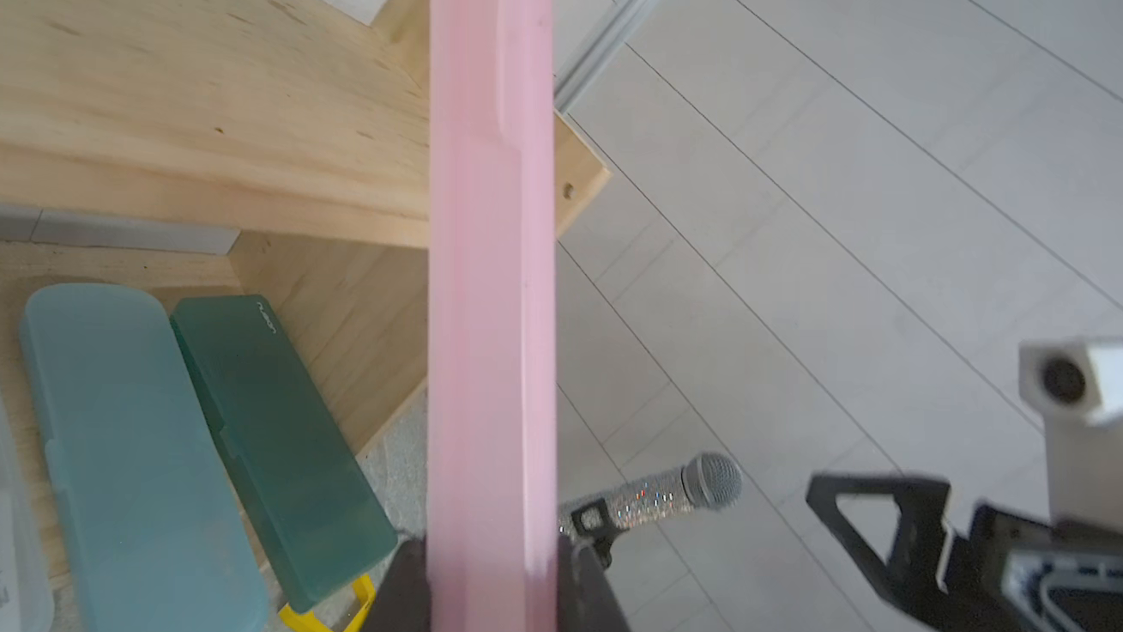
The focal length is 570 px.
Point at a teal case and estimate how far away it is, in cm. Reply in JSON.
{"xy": [316, 514], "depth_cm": 33.4}
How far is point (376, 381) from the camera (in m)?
0.37
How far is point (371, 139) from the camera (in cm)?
25.7
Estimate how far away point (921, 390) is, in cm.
61.1
